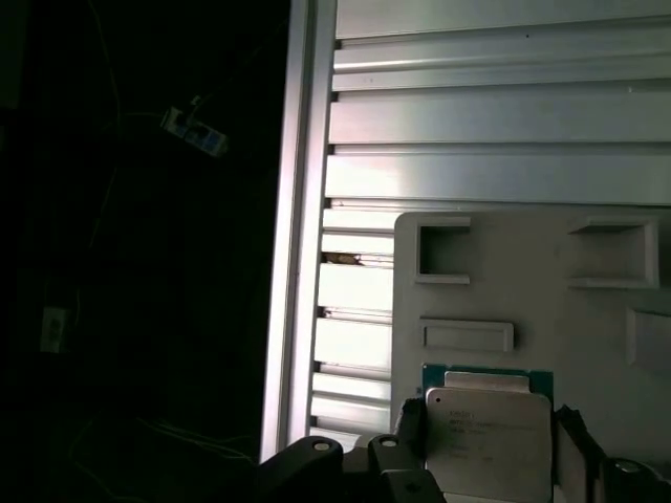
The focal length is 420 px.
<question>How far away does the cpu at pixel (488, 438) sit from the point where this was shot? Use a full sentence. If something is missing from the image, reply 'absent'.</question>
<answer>Seen from the camera, the cpu at pixel (488, 438) lies at a depth of 147 millimetres.</answer>
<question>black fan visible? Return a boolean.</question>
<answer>false</answer>
